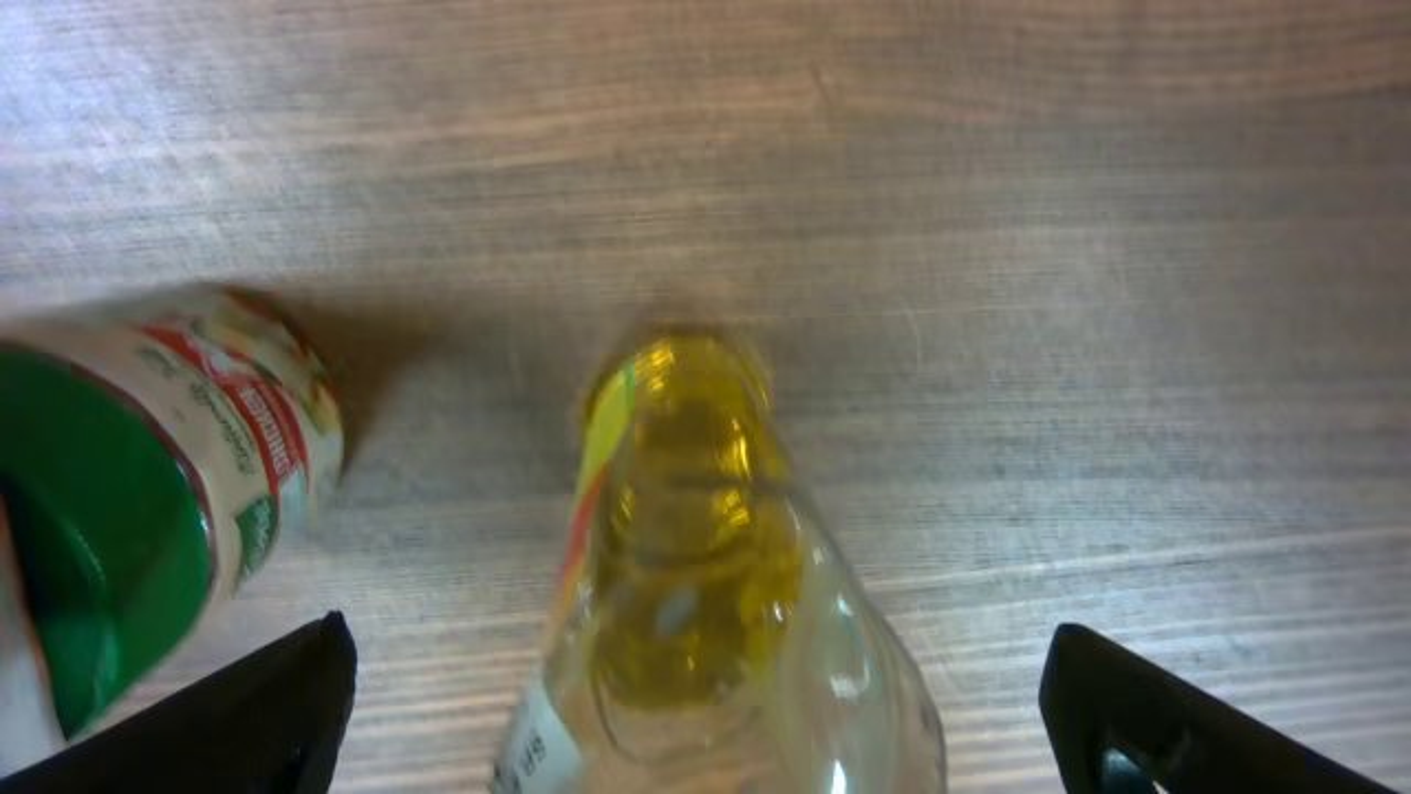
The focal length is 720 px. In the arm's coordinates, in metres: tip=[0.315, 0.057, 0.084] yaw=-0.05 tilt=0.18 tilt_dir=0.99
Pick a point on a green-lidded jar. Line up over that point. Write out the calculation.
Green-lidded jar: pixel (173, 422)
Spot straight below the gripper: (666, 430)
Error right in the image: about -0.084 m
Error up in the image: about 0.022 m
Image right, in the arm's axes = (cos(yaw), sin(yaw)) = (cos(-0.05), sin(-0.05)) = (0.999, -0.050)
Image up, in the arm's axes = (-sin(yaw), cos(yaw)) = (0.050, 0.999)
Move = error right * image right + error up * image up = -0.084 * (0.999, -0.050) + 0.022 * (0.050, 0.999) = (-0.083, 0.026) m
Target = tip + move = (0.315, 0.057) + (-0.083, 0.026) = (0.232, 0.083) m
Length of the move = sqrt((-0.083)^2 + 0.026^2) = 0.087 m
Lined up before moving (within 0.02 m)? 0.087 >= 0.02, so no
